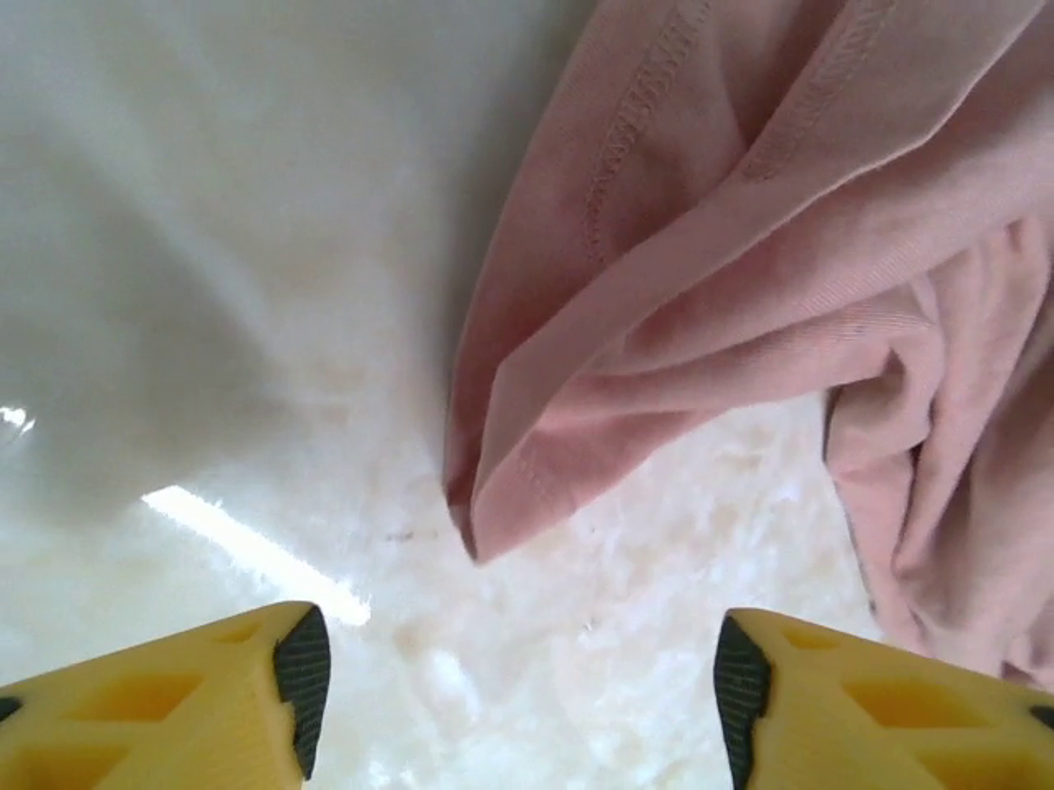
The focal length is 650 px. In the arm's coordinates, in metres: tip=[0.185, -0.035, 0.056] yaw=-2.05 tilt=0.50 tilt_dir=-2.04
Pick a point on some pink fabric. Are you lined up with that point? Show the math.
Pink fabric: pixel (778, 198)
Spot straight below the gripper: (410, 482)
Offset right in the image ≈ 0.054 m
Offset up in the image ≈ 0.056 m
Image right, in the arm's axes = (cos(yaw), sin(yaw)) = (cos(-2.05), sin(-2.05)) = (-0.461, -0.887)
Image up, in the arm's axes = (-sin(yaw), cos(yaw)) = (0.887, -0.461)
Move = offset right × image right + offset up × image up = 0.054 × (-0.461, -0.887) + 0.056 × (0.887, -0.461) = (0.025, -0.074) m
Goal = tip + move = (0.185, -0.035) + (0.025, -0.074) = (0.210, -0.109) m
Length of the move = √(0.025² + (-0.074)²) = 0.078 m
Lined up (within 0.02 m)? 0.078 ≥ 0.02, so no
